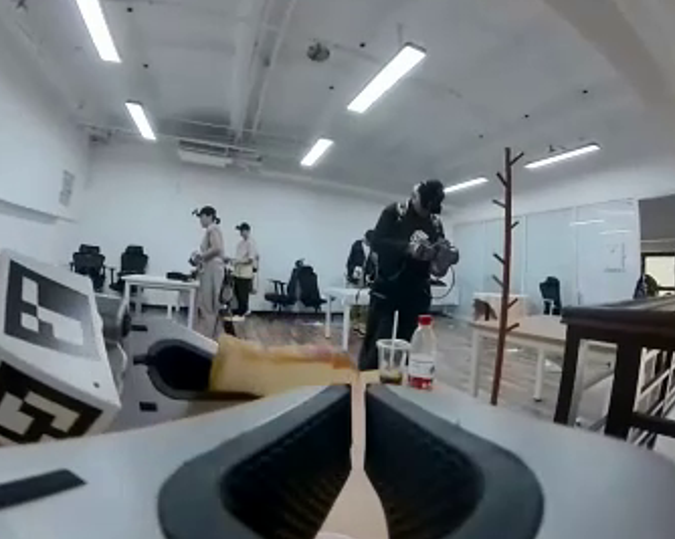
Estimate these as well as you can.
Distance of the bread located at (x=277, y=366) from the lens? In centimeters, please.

22.2 cm

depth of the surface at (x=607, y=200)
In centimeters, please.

397.8 cm

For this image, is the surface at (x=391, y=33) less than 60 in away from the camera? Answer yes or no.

no

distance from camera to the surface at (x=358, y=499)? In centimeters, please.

40.3 cm

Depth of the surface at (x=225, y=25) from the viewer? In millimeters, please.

2580 mm

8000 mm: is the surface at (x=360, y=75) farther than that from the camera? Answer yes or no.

no

